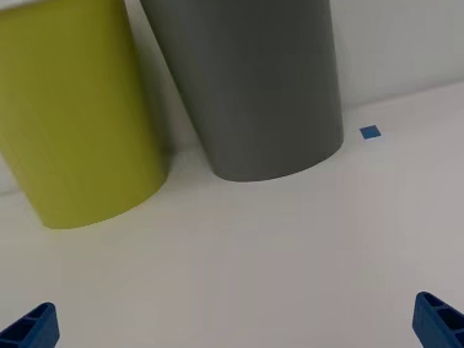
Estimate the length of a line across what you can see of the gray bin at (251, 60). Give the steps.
Real span ≈ 16.7 cm
Edge pixels: (176, 83), (333, 34)
Apparent span = √((333 - 176)² + (83 - 34)²) = 164 px
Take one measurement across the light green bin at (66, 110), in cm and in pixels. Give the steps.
Real span ≈ 22.7 cm
Edge pixels: (26, 4), (95, 222)
Apparent span = √((95 - 26)² + (222 - 4)²) = 229 px
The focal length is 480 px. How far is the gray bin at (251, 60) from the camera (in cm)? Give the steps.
Depth = focal length · real span / apparent span = 480 · 16.7 / 164 = 48.9 cm
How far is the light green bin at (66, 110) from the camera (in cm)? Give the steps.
Depth = focal length · real span / apparent span = 480 · 22.7 / 229 = 47.6 cm
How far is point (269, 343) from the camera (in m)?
0.281
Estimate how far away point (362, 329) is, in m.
0.272
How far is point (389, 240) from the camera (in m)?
0.343
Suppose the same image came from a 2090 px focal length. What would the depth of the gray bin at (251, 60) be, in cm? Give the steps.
Depth = focal length · real span / apparent span = 2090 · 16.7 / 164 = 212.8 cm
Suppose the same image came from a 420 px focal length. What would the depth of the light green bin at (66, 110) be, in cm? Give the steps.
Depth = focal length · real span / apparent span = 420 · 22.7 / 229 = 41.6 cm
